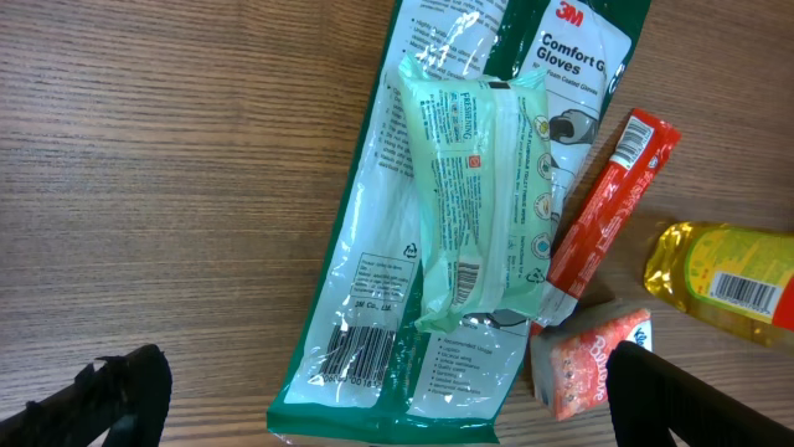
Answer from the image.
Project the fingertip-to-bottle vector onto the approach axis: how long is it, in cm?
Approximately 12.8 cm.
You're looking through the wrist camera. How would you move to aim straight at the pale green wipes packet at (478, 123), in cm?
Move 3.6 cm right and 3.3 cm up to align with the pale green wipes packet.
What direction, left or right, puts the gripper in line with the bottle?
Should be right.
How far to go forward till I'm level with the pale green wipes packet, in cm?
Around 11.0 cm forward.
